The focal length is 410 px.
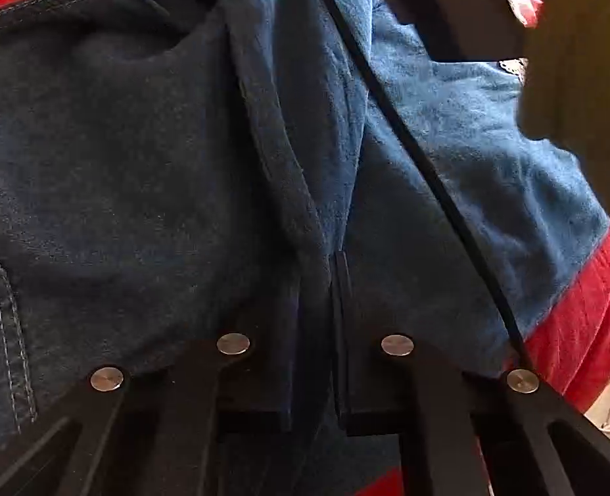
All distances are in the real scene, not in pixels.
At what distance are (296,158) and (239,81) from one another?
0.029 metres

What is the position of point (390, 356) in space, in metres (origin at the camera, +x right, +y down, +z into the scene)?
(0.017, 0.022, 0.079)

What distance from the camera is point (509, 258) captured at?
148 mm

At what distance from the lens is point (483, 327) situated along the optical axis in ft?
0.439

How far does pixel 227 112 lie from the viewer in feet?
0.369

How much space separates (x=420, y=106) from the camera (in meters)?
0.168

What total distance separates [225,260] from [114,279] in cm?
3.1

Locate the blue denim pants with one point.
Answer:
[50, 158]

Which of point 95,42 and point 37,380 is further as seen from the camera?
point 95,42

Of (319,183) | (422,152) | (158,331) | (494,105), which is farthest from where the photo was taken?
(494,105)

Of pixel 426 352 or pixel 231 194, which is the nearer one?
pixel 426 352

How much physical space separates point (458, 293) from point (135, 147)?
0.116m

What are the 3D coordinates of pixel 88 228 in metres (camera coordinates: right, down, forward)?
(-0.060, -0.003, 0.102)

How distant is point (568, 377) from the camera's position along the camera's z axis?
0.168 m

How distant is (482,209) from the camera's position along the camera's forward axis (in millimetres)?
153

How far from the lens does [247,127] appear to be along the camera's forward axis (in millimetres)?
115

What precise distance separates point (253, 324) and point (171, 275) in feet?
0.097

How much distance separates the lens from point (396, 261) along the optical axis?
0.134 meters
